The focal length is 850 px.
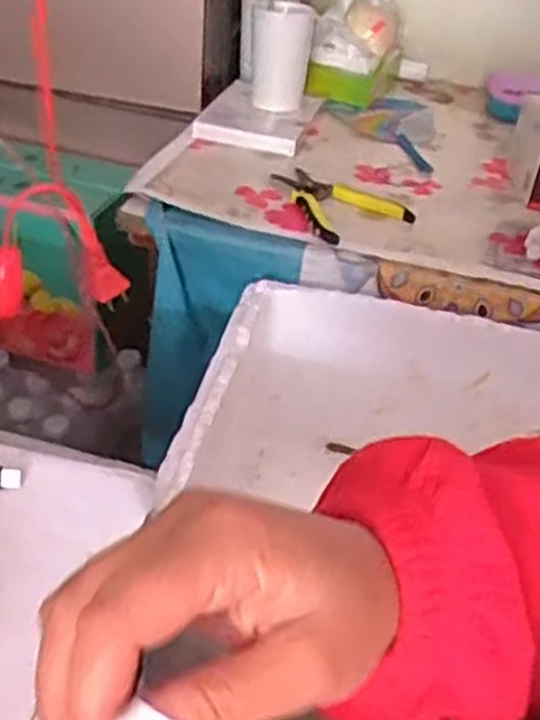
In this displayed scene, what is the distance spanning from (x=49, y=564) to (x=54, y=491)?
69 millimetres

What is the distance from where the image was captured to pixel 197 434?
0.654 metres

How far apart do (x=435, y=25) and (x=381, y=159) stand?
0.573 m

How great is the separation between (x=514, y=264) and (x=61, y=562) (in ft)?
1.775

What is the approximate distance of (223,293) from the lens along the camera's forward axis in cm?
89.6

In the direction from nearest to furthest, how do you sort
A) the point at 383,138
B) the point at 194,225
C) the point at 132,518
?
the point at 132,518
the point at 194,225
the point at 383,138

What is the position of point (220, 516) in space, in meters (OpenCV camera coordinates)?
(-0.014, 0.045, 0.244)

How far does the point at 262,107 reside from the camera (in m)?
1.096

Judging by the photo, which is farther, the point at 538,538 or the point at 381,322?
the point at 381,322

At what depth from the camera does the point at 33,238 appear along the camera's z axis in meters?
1.038

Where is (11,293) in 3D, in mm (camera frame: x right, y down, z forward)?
(-186, -48, 617)

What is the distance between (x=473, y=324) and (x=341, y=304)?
12.8cm

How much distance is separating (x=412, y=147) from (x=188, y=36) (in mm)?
312

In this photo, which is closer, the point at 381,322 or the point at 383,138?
the point at 381,322

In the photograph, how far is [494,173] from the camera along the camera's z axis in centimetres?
103.8

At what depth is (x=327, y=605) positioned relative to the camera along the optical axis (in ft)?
0.819

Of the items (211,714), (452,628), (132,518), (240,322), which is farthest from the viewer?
(240,322)

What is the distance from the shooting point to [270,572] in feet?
0.798

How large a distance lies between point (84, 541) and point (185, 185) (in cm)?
49.2

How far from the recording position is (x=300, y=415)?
88.7 cm

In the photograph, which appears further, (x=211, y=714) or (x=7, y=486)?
(x=7, y=486)

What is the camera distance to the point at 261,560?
24.2 centimetres

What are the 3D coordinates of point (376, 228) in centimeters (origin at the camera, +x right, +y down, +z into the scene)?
(11.4, -13.9, 91.1)
